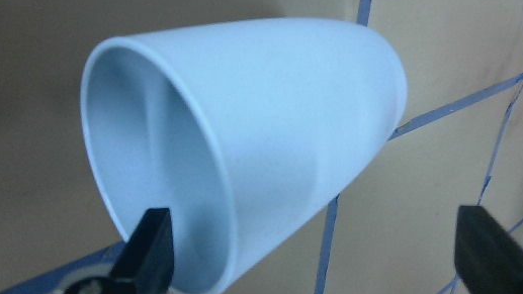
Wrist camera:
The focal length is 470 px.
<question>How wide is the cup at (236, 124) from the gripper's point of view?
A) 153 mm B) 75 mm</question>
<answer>B</answer>
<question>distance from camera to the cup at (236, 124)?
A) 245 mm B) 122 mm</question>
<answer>B</answer>
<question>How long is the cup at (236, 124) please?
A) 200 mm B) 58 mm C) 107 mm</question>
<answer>C</answer>
